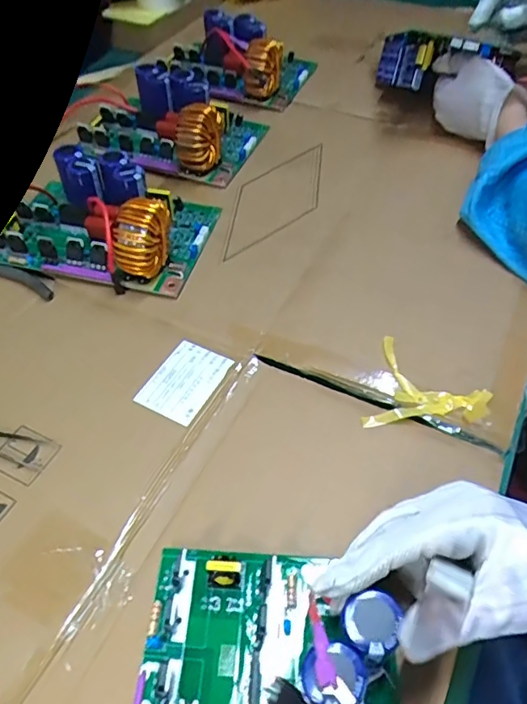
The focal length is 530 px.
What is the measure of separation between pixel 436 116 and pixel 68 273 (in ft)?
1.45

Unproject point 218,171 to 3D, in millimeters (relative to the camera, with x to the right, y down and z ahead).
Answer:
(-49, -196, 584)

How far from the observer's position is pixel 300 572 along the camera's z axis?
0.32 metres

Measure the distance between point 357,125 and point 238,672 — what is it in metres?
0.59

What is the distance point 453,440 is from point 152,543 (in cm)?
21.8

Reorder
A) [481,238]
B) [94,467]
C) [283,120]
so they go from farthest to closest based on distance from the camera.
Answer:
[283,120], [481,238], [94,467]

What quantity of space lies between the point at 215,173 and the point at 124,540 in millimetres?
398

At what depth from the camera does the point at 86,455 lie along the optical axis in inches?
15.01

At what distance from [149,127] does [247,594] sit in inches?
20.38

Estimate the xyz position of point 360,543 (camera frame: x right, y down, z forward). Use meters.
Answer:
(0.051, 0.101, 0.282)

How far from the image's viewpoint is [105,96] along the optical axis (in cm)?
62.9

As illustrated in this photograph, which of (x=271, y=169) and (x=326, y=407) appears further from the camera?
(x=271, y=169)

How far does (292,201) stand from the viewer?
55.8cm

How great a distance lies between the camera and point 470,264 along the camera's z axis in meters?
0.50

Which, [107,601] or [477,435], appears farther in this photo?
[477,435]

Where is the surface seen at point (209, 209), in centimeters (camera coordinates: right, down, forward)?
(-5.5, -14.7, 55.2)

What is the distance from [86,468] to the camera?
1.231 ft

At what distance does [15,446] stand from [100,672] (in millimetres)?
164

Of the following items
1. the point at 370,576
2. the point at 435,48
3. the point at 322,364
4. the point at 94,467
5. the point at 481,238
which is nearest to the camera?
the point at 370,576

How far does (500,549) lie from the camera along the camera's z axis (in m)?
0.26

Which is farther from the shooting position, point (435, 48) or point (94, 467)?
point (435, 48)

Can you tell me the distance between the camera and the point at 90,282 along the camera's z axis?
1.587ft

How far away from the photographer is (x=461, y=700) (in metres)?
0.36
